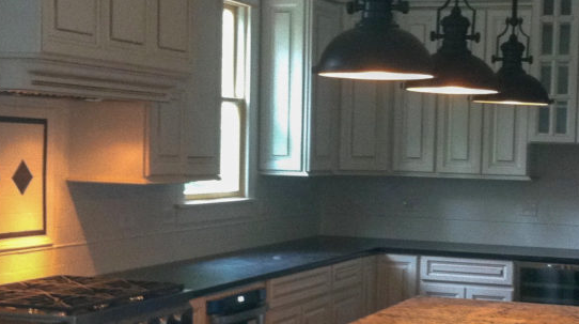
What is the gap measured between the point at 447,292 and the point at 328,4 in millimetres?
1909

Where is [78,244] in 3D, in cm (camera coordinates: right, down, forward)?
(-95, 37, 494)

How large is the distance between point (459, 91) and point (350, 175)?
3956 millimetres

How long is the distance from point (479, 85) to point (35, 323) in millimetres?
1739

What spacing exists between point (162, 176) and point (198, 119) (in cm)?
42

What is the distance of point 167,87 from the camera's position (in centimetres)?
471

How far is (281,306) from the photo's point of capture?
214 inches

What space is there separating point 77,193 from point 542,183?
328 centimetres

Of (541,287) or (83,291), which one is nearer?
(83,291)

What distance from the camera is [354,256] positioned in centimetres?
636

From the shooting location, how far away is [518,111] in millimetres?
6614

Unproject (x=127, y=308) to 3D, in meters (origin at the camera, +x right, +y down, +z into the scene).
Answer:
(-0.61, 0.56, 4.10)

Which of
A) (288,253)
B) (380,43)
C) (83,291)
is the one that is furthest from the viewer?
(288,253)

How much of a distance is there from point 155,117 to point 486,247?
284cm

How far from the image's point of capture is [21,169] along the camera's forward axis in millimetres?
4571

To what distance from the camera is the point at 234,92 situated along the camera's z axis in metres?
6.29

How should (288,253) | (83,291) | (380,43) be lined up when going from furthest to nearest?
(288,253) → (83,291) → (380,43)

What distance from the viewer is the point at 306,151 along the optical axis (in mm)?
6442

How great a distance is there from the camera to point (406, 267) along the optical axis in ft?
21.9

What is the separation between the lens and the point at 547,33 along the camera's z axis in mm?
6503

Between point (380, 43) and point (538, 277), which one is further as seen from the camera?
point (538, 277)

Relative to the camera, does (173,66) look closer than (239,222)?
Yes

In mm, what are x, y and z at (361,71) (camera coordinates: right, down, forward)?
(171, -215, 2550)
